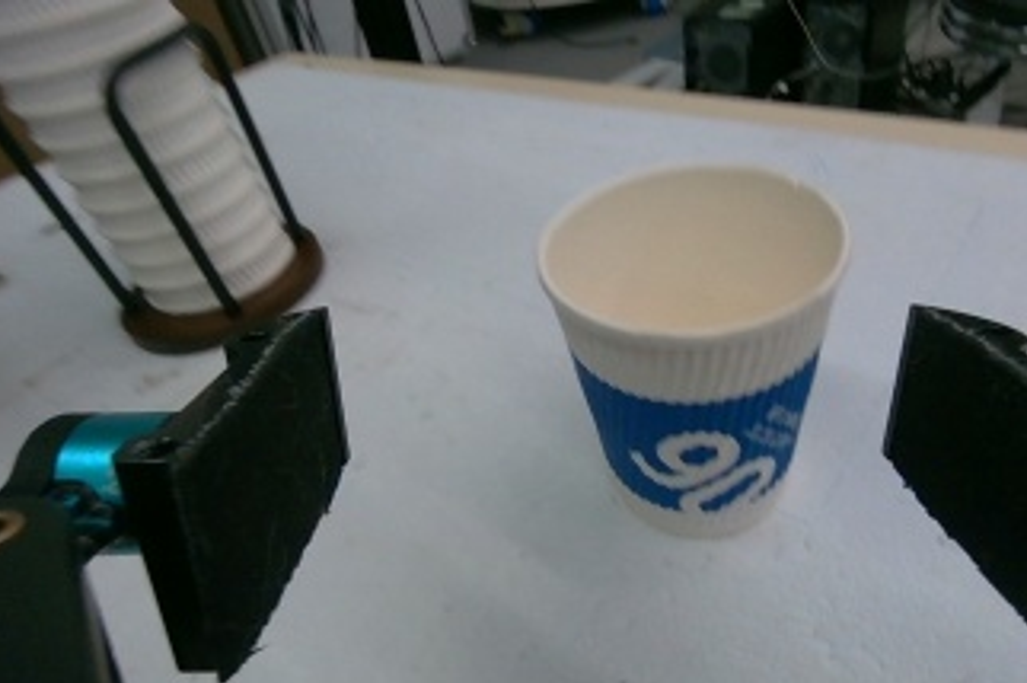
**Question:** What's the minimum gripper opening that fits around the cup at pixel x=693, y=256, in mm? Use a full sentence.
**Answer:** The real-world width of the cup at pixel x=693, y=256 is close to 65 millimeters.

**Question:** The length of the cup at pixel x=693, y=256 is what, in mm? Use a full sentence.
**Answer:** Physically, the cup at pixel x=693, y=256 is about 101 millimeters in length.

